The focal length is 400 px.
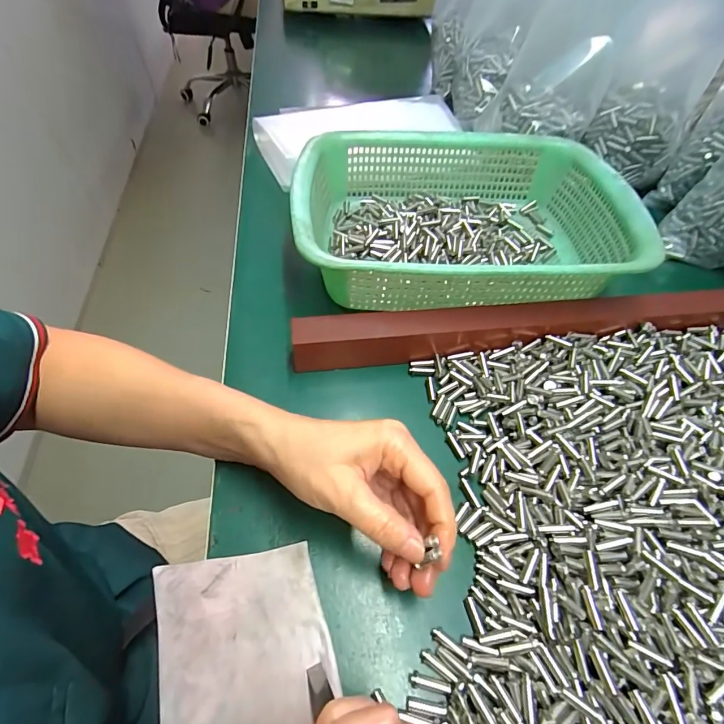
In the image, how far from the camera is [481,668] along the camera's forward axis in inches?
8.46

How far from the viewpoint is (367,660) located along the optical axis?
21.8cm

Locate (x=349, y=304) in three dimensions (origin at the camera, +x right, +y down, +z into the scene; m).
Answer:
(-0.011, -0.050, 0.349)

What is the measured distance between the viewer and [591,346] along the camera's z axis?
33.6 centimetres

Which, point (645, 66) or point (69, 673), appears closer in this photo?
point (69, 673)

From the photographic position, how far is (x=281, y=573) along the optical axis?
237 mm

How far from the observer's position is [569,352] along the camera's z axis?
0.330 meters

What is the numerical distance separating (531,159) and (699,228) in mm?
185

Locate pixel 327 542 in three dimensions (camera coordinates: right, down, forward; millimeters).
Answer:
(-22, 113, 252)

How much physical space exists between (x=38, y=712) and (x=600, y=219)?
1.629ft

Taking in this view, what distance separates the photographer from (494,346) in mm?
343

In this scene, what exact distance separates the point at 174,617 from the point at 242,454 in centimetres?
9.4

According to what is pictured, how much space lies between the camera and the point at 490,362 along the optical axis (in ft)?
1.092

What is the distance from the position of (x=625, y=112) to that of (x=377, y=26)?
2.158ft

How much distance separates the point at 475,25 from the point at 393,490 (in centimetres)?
61.3

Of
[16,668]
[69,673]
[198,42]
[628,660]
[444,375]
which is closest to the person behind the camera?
[16,668]

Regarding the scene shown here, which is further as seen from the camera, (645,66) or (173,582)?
(645,66)

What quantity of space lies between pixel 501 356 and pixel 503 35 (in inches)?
18.93

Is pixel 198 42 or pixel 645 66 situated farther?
pixel 198 42

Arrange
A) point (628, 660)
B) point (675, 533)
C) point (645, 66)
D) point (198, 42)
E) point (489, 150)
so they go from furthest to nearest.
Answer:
point (198, 42)
point (645, 66)
point (489, 150)
point (675, 533)
point (628, 660)

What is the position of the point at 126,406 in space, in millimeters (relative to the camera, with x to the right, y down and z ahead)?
(-150, 29, 256)

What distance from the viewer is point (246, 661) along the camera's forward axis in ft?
0.696

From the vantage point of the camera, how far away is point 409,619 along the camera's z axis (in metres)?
0.230
